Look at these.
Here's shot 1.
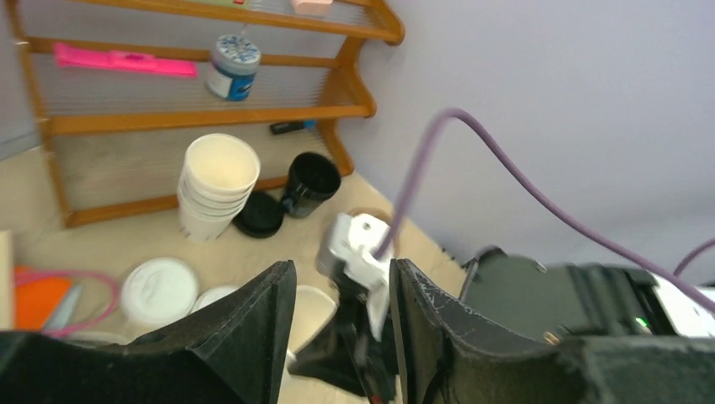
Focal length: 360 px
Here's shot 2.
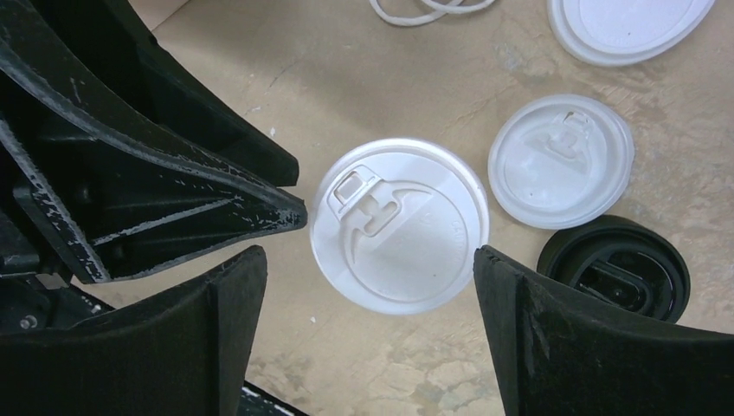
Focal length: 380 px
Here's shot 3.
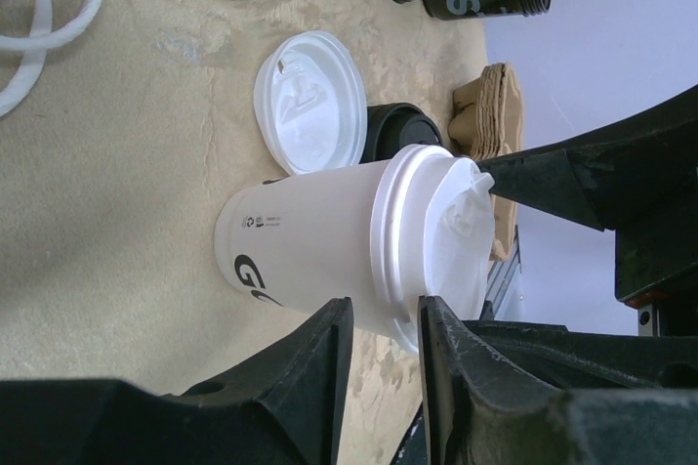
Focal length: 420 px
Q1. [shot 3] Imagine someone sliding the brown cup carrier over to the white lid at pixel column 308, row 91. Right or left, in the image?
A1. Left

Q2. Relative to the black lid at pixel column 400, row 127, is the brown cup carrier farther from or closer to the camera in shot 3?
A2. Farther

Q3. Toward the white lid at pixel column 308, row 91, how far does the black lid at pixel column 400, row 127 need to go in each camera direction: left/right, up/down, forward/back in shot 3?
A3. Left: 5.5 centimeters, up: 1.2 centimeters, back: 4.1 centimeters

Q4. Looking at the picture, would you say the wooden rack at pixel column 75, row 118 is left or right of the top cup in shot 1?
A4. Left

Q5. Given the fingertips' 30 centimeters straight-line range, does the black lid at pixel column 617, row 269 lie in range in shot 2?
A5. Yep

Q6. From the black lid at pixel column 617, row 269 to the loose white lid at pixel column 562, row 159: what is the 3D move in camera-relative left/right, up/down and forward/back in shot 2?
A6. Left: 2.5 centimeters, up: 7.5 centimeters, forward: 2.3 centimeters

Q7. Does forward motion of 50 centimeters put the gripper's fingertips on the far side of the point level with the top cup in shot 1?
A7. Yep

